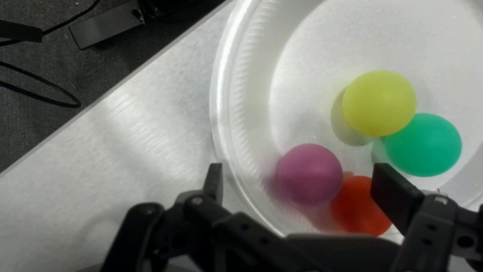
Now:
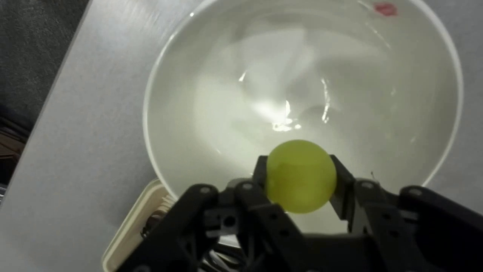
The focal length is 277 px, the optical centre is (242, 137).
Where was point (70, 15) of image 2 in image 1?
[21, 88]
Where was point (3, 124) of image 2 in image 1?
out of view
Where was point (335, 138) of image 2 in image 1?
out of view
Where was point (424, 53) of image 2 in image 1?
out of view
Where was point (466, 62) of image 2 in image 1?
out of view
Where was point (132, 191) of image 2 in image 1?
out of view
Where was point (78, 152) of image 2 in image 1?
out of view
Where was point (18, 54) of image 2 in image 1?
out of view
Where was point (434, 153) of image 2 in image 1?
out of view
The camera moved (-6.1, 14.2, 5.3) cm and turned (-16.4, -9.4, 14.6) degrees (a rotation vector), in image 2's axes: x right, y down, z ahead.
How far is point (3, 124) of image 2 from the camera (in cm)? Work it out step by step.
Same point in image 1: out of view, so can't triangulate
Depth ≈ 111.4 cm
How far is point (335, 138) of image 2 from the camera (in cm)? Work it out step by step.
Same point in image 1: out of view, so can't triangulate
Depth ≈ 22.2 cm
